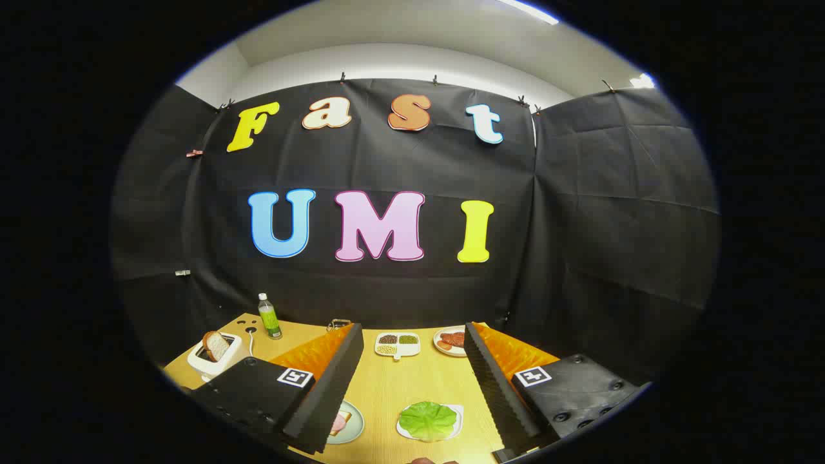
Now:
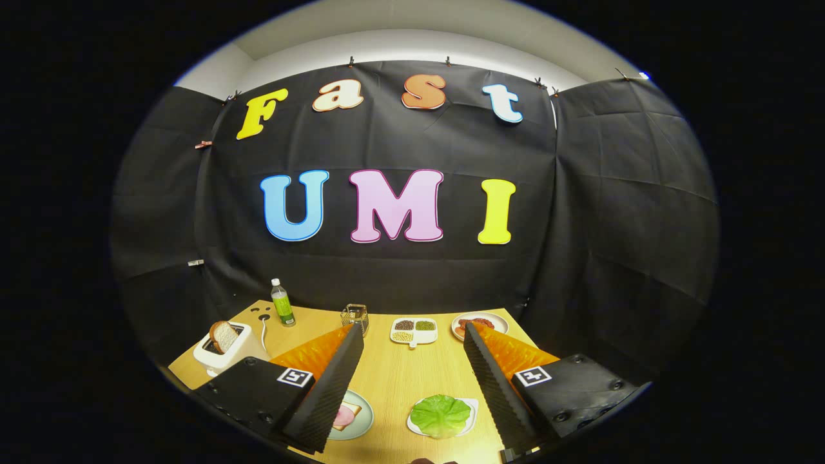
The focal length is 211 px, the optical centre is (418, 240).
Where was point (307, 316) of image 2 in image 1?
[292, 330]
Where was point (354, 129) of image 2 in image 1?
[341, 149]
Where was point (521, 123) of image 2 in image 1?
[501, 144]
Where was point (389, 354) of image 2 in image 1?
[375, 366]
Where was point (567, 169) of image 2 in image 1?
[545, 188]
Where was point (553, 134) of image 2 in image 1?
[533, 153]
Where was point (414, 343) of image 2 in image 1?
[398, 356]
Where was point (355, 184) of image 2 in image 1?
[340, 205]
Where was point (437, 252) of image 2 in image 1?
[419, 271]
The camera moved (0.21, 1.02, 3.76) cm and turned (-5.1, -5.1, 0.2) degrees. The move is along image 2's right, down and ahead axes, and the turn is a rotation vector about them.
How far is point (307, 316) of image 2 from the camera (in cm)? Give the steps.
In image 1: (292, 330)
Lens distortion: too large to triangulate
Depth ≈ 73.4 cm
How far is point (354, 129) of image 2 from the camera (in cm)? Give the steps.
In image 1: (341, 149)
Lens distortion: too large to triangulate
Depth ≈ 73.7 cm
